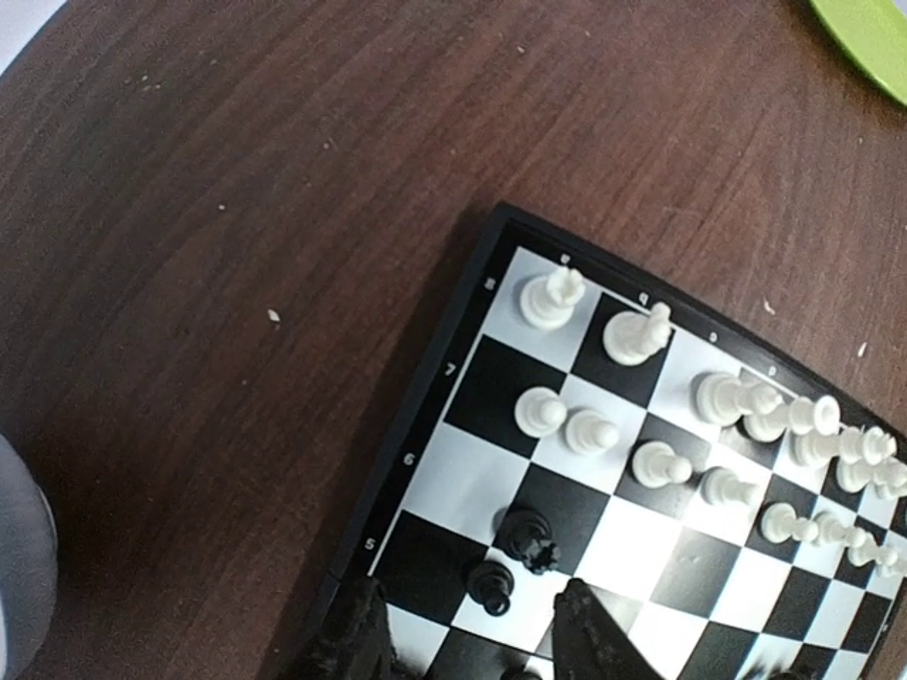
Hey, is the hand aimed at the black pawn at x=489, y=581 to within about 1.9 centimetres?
No

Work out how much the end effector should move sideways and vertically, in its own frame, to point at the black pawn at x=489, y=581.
Shift 0.6 centimetres right and 4.0 centimetres down.

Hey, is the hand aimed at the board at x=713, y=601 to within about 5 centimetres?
No

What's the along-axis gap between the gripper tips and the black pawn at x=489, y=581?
Around 3.7 centimetres to go.

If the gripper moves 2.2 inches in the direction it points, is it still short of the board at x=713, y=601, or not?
No

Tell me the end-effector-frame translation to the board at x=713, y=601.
The gripper should go 9.4 centimetres right, 6.2 centimetres down and 3.6 centimetres forward.

